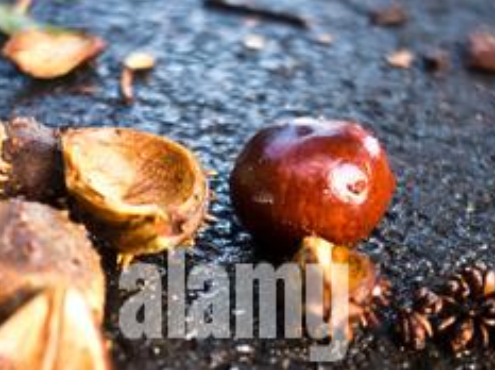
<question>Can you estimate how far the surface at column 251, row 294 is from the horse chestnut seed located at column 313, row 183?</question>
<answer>Roughly 1.1 in.</answer>
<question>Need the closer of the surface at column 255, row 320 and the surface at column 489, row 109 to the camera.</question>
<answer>The surface at column 255, row 320.</answer>
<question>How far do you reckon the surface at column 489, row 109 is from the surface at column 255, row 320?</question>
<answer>Roughly 5.2 in.</answer>
